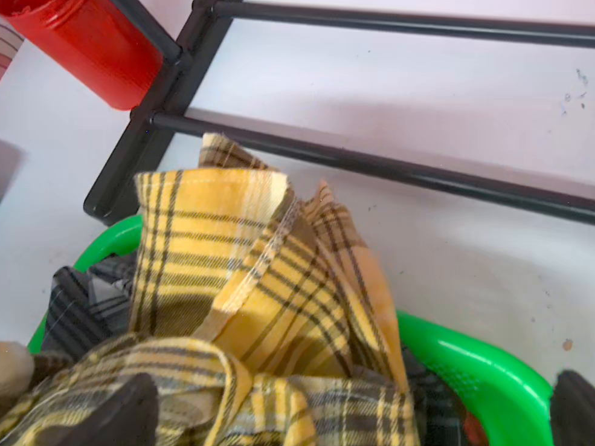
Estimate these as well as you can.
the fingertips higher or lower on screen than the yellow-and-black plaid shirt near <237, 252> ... lower
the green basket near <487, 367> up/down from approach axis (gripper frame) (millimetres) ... down: 109
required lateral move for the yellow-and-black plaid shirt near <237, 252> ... left
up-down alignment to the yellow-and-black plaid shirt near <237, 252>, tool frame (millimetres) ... down: 51
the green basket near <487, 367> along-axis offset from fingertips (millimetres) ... 94
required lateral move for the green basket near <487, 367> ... right
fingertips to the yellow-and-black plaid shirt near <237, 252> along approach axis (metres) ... 0.114
